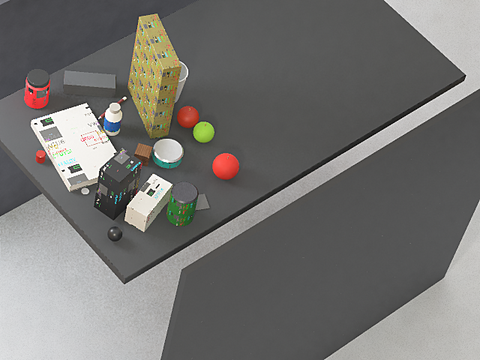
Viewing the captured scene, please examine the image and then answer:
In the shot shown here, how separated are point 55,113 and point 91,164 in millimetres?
200

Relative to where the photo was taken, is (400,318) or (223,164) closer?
(223,164)

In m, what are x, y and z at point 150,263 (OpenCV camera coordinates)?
(-0.237, 0.221, 4.263)

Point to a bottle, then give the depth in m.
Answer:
(112, 119), 4.453 m

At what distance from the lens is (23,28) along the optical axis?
4644 mm

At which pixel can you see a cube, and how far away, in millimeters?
(143, 153), 4434 millimeters

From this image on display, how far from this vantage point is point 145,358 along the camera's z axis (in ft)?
16.643

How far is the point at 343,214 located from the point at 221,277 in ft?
1.510

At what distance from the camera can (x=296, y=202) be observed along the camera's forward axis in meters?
4.110

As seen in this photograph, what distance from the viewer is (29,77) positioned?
4453 mm

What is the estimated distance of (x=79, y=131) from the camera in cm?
446.5

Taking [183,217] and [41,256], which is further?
[41,256]

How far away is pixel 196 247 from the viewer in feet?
17.615

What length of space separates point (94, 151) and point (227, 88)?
485 millimetres

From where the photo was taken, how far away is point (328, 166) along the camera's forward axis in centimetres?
567.7

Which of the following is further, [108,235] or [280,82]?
[280,82]

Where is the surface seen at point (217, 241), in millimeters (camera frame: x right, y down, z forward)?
(-77, 205, 5400)

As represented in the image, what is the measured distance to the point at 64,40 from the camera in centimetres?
483.5

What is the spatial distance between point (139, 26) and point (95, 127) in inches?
12.26
